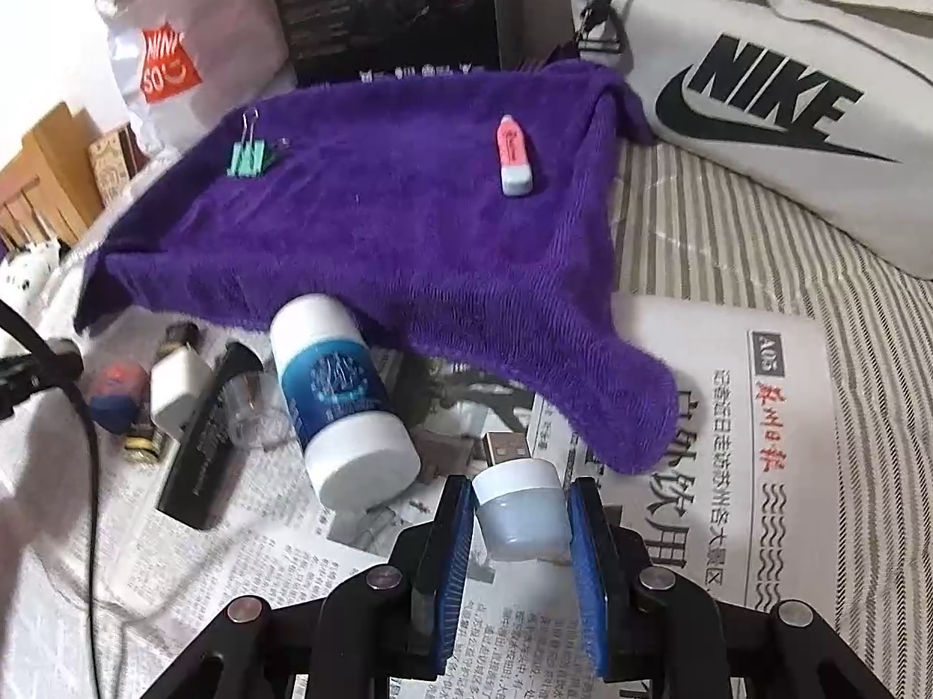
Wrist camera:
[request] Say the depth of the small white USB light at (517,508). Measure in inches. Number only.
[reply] 4.4
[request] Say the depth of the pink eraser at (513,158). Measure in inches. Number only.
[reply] 9.3
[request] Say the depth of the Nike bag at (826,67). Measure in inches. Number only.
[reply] 6.0
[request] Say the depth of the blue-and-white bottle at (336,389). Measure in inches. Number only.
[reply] 5.3
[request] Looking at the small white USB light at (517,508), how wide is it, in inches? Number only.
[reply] 0.9
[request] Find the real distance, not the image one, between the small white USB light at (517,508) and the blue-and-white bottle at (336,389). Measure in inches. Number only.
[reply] 2.7
